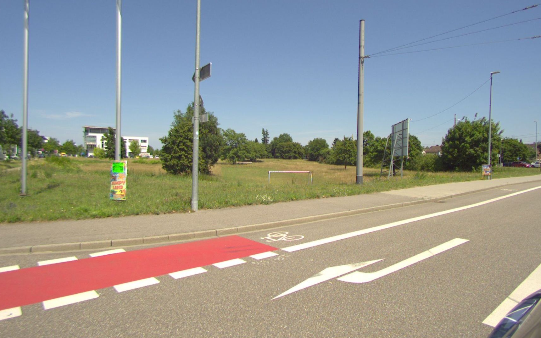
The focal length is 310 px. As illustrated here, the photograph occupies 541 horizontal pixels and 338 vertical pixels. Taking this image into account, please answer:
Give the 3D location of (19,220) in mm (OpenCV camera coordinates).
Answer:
(-5785, 1140, 7089)

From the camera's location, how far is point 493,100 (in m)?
26.6

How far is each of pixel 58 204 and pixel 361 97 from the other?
49.8ft

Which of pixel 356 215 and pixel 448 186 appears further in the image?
pixel 448 186

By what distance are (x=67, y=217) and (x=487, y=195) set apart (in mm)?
17076

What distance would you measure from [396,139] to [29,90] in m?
34.8

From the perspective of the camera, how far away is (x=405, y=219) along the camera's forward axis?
8.64 metres

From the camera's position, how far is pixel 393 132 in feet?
136

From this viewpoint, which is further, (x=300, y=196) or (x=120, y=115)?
(x=300, y=196)

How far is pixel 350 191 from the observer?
13904mm

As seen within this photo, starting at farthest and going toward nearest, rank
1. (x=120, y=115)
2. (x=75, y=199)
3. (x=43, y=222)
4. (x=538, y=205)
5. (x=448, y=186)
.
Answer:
1. (x=448, y=186)
2. (x=538, y=205)
3. (x=75, y=199)
4. (x=120, y=115)
5. (x=43, y=222)

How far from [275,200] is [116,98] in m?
6.07

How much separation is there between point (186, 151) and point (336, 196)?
36.4 m

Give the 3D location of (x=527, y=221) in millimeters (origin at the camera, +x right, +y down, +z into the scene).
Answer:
(6756, 1324, 8407)

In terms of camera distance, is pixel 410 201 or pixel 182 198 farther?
pixel 410 201

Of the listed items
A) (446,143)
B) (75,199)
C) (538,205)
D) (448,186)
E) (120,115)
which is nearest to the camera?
(120,115)

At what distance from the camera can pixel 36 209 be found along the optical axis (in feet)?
26.2

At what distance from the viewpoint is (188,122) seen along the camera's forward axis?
47.3 metres

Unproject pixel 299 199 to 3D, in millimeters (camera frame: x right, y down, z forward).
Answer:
(1054, 1070, 11600)

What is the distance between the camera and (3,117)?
126 ft

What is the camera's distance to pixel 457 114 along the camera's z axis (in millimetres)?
67447

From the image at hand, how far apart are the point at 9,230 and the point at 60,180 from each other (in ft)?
44.7

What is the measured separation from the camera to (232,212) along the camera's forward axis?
28.4 ft
